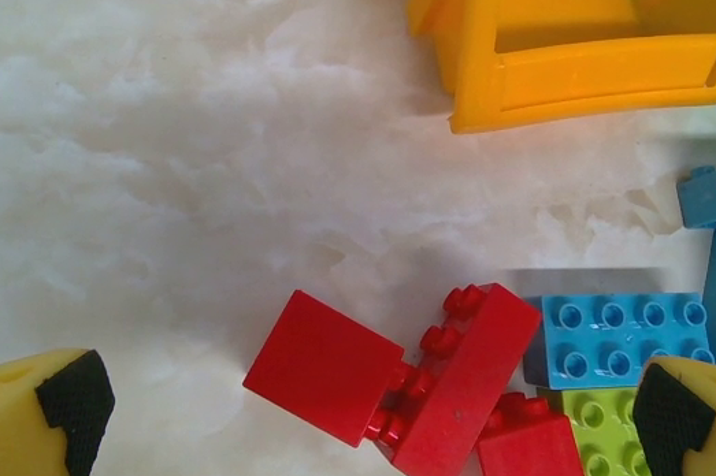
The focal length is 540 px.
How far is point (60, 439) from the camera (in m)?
0.082
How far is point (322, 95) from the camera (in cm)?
21.4
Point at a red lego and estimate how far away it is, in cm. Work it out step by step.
Location: (526, 456)
Endpoints: (469, 461), (571, 429)
Apparent size = √((571 - 469)² + (461 - 429)²) = 107 px
Actual size ≈ 3.3 cm
Distance = focal length · actual size / apparent size = 540 · 3.3 / 107 = 16.7 cm
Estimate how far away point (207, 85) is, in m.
0.208
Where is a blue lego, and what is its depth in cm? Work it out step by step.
Location: (596, 342)
Endpoints: (615, 294), (618, 385)
Apparent size = √((618 - 615)² + (385 - 294)²) = 91 px
Actual size ≈ 3.1 cm
Distance = focal length · actual size / apparent size = 540 · 3.1 / 91 = 18.4 cm
